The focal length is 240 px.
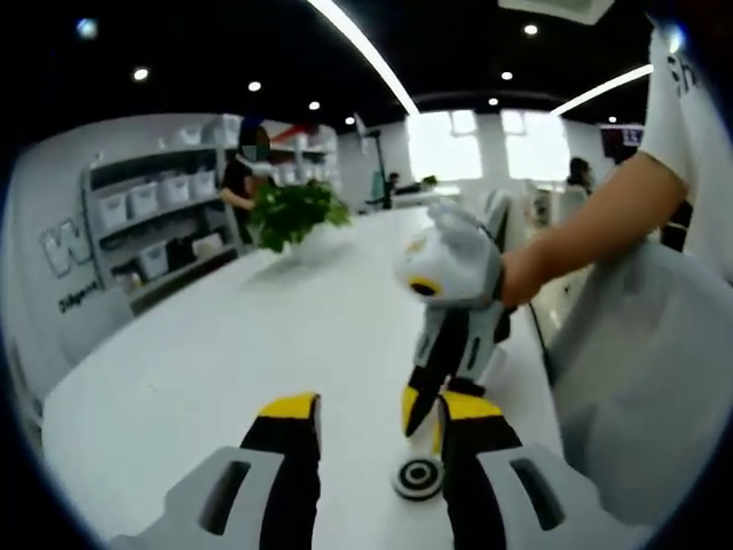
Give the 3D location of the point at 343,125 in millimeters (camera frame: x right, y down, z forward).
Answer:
(-668, -3373, 4446)

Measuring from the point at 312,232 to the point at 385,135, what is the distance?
4.828 metres

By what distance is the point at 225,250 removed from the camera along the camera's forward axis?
2137 mm

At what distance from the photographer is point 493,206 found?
89.6 centimetres

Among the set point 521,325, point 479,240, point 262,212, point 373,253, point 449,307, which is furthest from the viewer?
point 373,253

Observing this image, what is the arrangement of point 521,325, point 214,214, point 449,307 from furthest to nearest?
1. point 214,214
2. point 521,325
3. point 449,307

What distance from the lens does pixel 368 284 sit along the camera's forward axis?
0.566m

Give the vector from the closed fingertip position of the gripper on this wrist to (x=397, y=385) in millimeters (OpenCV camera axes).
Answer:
(25, 64, 157)

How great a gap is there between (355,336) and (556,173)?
5.492 meters

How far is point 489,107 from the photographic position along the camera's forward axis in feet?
11.869

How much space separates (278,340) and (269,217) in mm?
448

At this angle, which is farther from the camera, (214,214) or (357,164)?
(357,164)

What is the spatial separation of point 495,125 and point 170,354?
556.3cm

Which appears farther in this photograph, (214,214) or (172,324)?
(214,214)

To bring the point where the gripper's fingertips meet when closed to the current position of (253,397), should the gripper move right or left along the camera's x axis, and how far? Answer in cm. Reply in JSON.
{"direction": "left", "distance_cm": 16.5}

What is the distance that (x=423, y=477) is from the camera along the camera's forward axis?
145 millimetres

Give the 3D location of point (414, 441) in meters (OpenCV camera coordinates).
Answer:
(0.038, 0.153, 0.197)

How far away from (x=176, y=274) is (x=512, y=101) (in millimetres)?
6061

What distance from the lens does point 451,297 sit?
0.603 ft

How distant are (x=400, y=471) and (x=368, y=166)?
5.108m

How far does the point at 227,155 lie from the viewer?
2.038m

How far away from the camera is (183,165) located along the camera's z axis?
5.741ft

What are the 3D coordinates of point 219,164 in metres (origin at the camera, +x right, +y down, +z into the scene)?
(-1.494, -1.140, 1.811)

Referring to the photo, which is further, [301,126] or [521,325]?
[301,126]

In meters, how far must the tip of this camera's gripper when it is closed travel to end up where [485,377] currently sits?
0.091

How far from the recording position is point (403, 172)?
185.54 inches

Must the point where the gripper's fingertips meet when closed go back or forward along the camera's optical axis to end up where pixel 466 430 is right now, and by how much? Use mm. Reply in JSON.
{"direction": "back", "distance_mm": 45}
